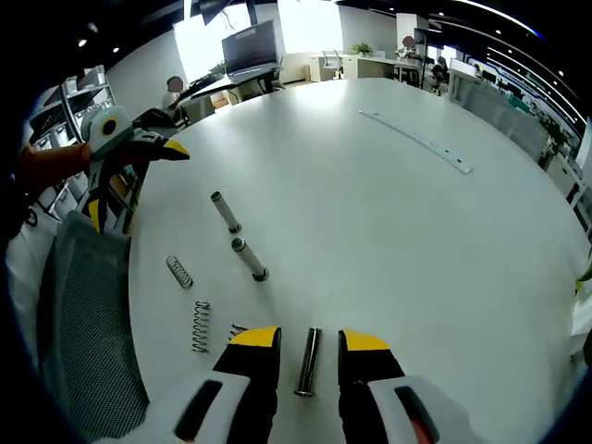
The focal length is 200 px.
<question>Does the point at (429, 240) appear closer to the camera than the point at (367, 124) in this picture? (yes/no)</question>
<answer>Yes.</answer>
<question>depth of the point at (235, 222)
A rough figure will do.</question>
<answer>Approx. 9 in.</answer>
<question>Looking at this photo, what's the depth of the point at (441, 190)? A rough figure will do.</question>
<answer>Approx. 9 in.</answer>
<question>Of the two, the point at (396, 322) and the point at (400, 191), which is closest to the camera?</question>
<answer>The point at (396, 322).</answer>
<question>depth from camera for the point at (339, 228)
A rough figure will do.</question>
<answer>Approx. 8 in.</answer>
